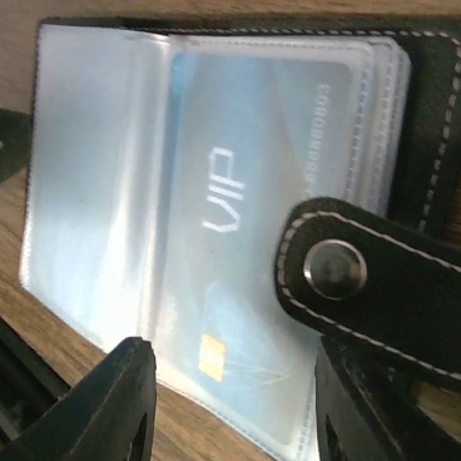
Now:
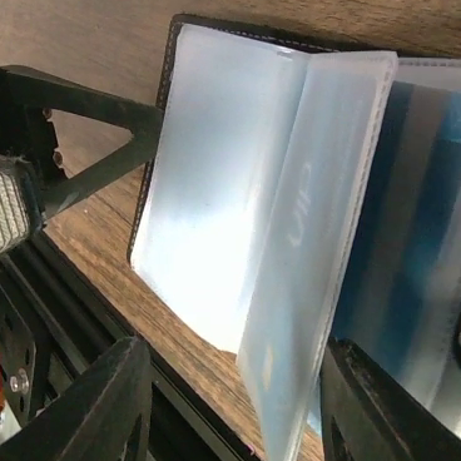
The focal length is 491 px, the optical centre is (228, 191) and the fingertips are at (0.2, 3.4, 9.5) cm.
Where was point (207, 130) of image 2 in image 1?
[76, 131]
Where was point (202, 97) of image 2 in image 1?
[68, 97]
